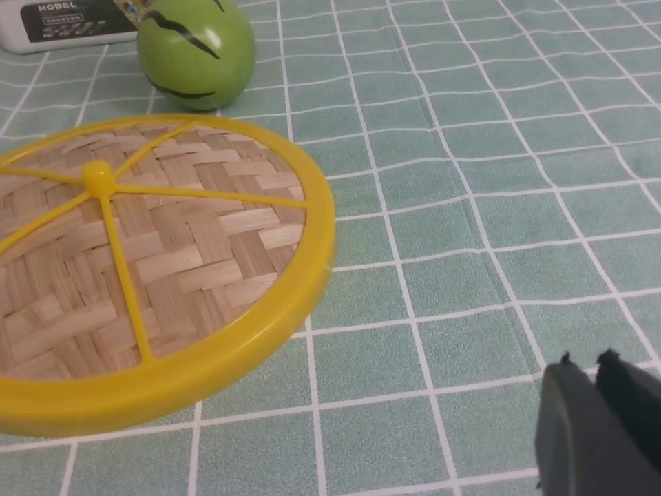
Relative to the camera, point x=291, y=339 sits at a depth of 281 millimetres.
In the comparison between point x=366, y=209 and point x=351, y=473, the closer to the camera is point x=351, y=473.
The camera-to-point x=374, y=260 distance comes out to 317 millimetres.
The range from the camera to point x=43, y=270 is 285 millimetres.
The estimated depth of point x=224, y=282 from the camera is 278 millimetres.
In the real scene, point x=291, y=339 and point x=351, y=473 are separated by 71 millimetres, point to point.
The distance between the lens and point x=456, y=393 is 254 millimetres.
